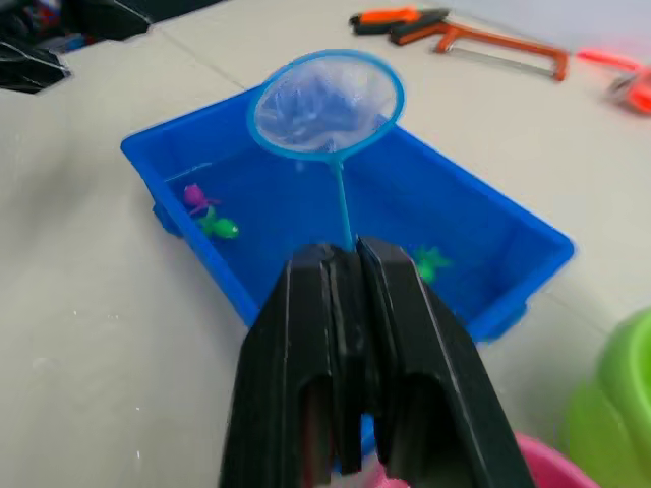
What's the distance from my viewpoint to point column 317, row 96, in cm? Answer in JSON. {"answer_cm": 19}
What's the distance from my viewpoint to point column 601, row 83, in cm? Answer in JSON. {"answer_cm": 53}
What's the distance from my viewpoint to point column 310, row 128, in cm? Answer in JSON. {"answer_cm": 19}
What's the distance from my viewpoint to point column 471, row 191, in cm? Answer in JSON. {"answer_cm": 29}
